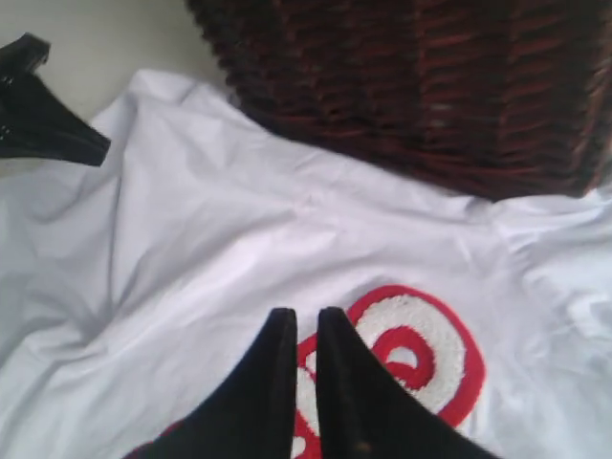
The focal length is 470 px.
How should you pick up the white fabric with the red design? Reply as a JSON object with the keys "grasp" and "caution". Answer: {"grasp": "pinch a raised fold or a free edge between the fingertips", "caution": "lift slowly so the fabric does not slip or snag"}
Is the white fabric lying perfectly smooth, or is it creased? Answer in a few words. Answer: Creased, with loose folds.
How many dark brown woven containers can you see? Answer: There is one dark brown woven container.
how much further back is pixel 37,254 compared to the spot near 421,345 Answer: roughly 8.2 centimetres
